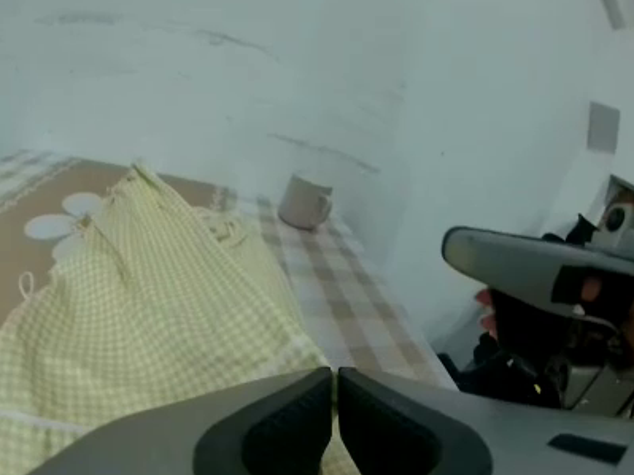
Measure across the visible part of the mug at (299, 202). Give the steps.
True size ~ 9.0 cm
Edge pixels: (283, 196), (329, 214)
Size in the image = sqrt((329 - 283)**2 + (214 - 196)**2) = 49 px
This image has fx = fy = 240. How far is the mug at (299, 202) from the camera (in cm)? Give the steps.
Distance from the camera = focal length * true size / size in the image = 240 * 9.0 / 49 = 44.1 cm
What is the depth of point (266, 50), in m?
0.355
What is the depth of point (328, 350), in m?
0.232
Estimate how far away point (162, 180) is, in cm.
40.0
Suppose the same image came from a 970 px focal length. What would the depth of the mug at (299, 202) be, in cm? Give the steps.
Distance from the camera = focal length * true size / size in the image = 970 * 9.0 / 49 = 178.2 cm
